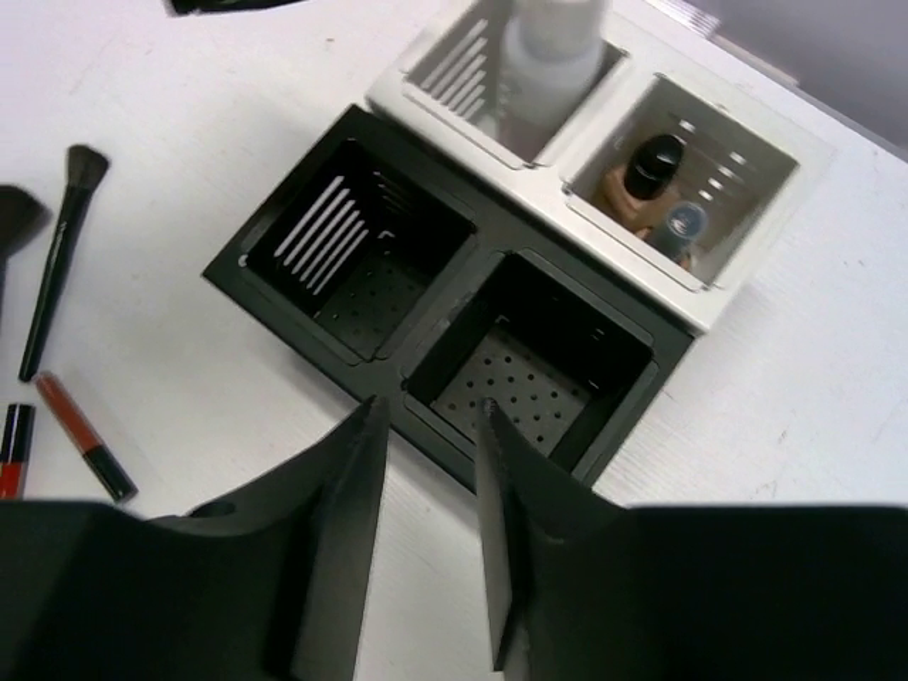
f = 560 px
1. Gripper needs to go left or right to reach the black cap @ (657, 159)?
right
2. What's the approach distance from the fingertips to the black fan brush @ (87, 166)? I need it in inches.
roughly 10.4 in
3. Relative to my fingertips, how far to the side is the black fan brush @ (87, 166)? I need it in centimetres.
left by 25.8 cm
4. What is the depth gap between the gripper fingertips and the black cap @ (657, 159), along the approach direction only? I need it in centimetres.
roughly 14.8 cm
